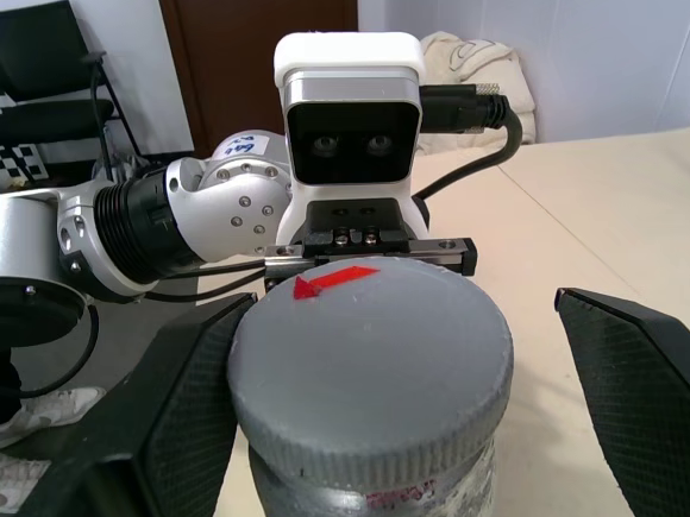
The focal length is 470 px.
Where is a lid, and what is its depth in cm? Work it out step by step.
Pixel: (371, 384)
Edge pixels: (229, 374), (510, 374)
Size in the image = 510 - 229 = 281 px
Real size ≈ 4.7 cm
Depth = focal length · real size / size in the image = 470 · 4.7 / 281 = 7.9 cm
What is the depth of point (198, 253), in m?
0.253
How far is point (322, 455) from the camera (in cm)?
6.5
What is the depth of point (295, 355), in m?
0.079
